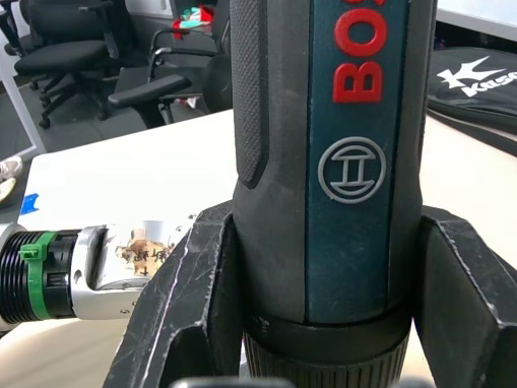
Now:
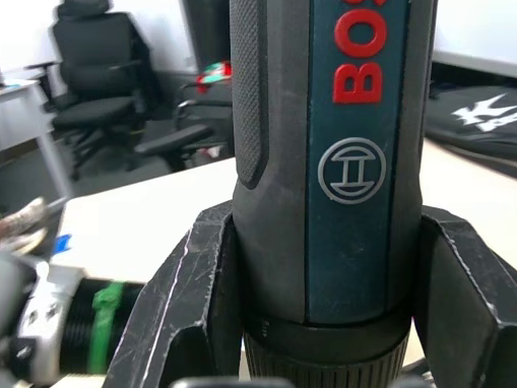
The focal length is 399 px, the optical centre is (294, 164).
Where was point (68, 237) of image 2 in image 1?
[36, 196]
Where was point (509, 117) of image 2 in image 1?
[492, 82]
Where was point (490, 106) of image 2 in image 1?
[473, 69]
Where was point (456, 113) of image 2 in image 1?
[439, 75]
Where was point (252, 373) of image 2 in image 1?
on the gripper
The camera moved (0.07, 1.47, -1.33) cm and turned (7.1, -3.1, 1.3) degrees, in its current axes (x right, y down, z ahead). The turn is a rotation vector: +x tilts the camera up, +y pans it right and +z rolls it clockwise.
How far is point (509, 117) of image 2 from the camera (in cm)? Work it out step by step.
Same point in image 1: (492, 82)
Lens distortion: small
With the camera's turn undone = (492, 82) rotated by (-7.1, 3.1, -1.3) degrees = (514, 126)
Shift in y = 126 - 117 = 9 px, too small to triangulate
Depth by eye ≈ 60.2 cm
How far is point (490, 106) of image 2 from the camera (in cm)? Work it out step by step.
Same point in image 1: (473, 69)
Lens distortion: small
With the camera's turn undone = (473, 69) rotated by (-7.1, 3.1, -1.3) degrees = (494, 114)
Shift in y = 114 - 106 = 8 px, too small to triangulate
Depth by eye ≈ 66.6 cm
